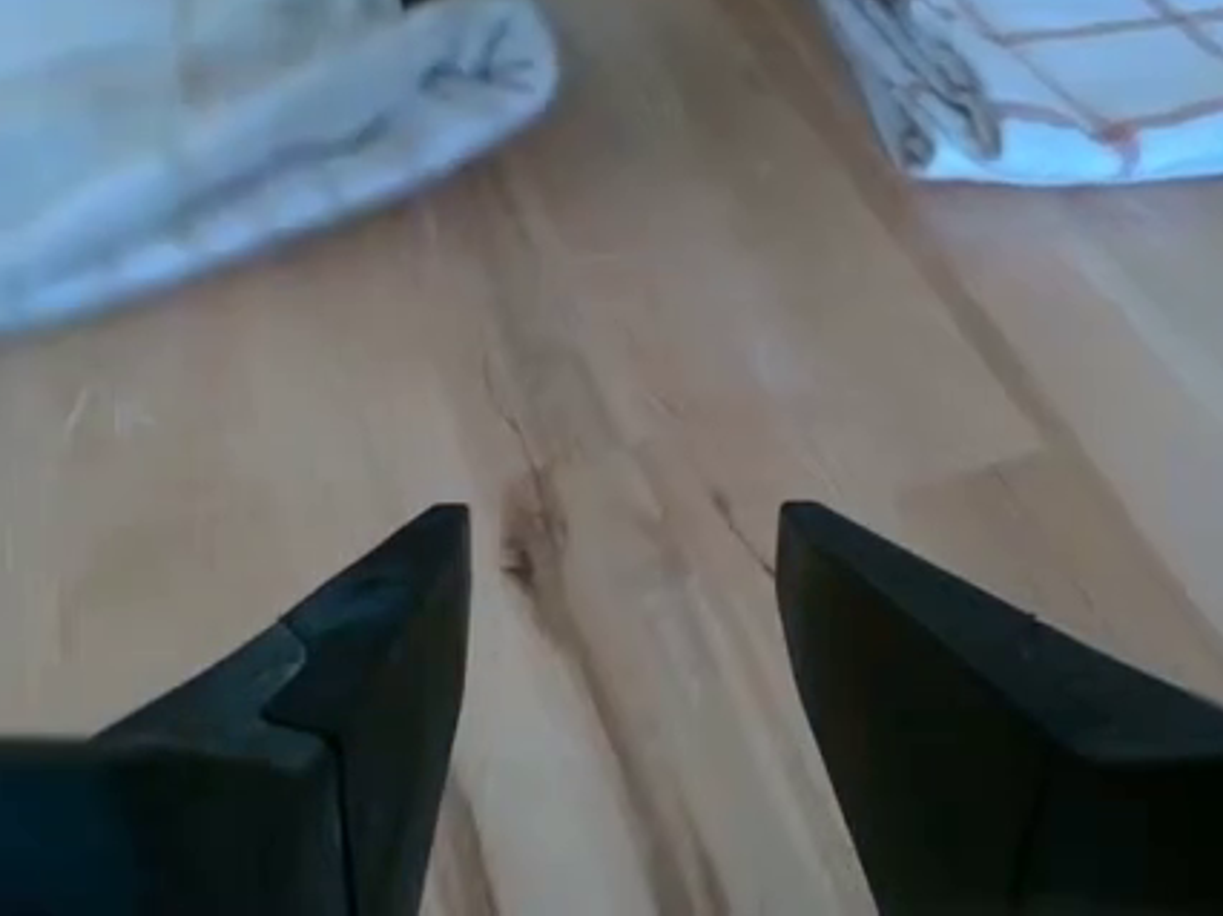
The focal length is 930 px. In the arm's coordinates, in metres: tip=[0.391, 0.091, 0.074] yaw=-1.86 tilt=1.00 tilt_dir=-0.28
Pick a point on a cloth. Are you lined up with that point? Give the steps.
Cloth: pixel (1103, 30)
Spot straight below the gripper: (606, 758)
Error right in the picture ≈ 0.172 m
Error up in the picture ≈ 0.225 m
Picture right, in the arm's axes = (cos(yaw), sin(yaw)) = (cos(-1.86), sin(-1.86)) = (-0.285, -0.958)
Picture up, in the arm's axes = (-sin(yaw), cos(yaw)) = (0.958, -0.285)
Move = error right · picture right + error up · picture up = 0.172 · (-0.285, -0.958) + 0.225 · (0.958, -0.285) = (0.167, -0.229) m
Target = tip + move = (0.391, 0.091) + (0.167, -0.229) = (0.558, -0.138) m
Length of the move = √(0.167² + (-0.229)²) = 0.283 m
Lined up (within 0.02 m)? 0.283 ≥ 0.02, so no
